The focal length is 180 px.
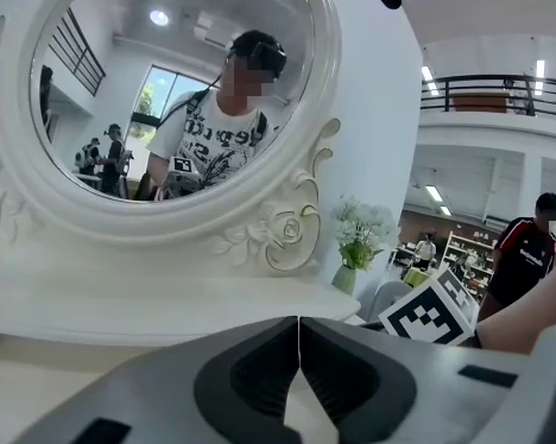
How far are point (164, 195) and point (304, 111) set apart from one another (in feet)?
0.827

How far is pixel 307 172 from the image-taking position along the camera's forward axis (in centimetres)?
30.9

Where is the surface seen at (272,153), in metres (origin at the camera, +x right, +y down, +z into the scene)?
(-0.009, -0.104, 0.265)

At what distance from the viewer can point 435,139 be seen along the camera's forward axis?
191.6 cm

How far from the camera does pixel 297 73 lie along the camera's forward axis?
0.279m

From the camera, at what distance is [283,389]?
8.0 centimetres

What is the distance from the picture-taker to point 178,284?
239 mm

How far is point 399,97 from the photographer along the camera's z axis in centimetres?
50.8

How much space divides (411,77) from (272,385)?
3.542 feet

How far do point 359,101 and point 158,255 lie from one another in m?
0.526

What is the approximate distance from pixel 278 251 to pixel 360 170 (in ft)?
1.030

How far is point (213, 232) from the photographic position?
255mm

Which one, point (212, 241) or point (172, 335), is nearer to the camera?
point (172, 335)

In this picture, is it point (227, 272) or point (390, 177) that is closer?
point (227, 272)

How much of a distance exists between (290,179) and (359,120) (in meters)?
0.278

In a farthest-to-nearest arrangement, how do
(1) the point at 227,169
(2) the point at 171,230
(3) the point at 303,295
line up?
1. (3) the point at 303,295
2. (1) the point at 227,169
3. (2) the point at 171,230

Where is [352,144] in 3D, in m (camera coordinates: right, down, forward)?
(0.176, -0.191, 0.394)

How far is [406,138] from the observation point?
611 millimetres

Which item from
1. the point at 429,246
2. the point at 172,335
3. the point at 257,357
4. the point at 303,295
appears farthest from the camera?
the point at 429,246

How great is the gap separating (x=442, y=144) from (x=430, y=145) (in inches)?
7.42

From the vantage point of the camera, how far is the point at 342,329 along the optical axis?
82mm

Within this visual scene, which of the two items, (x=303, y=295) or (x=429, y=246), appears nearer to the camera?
(x=303, y=295)

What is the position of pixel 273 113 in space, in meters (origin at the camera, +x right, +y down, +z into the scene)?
(-0.010, -0.181, 0.277)
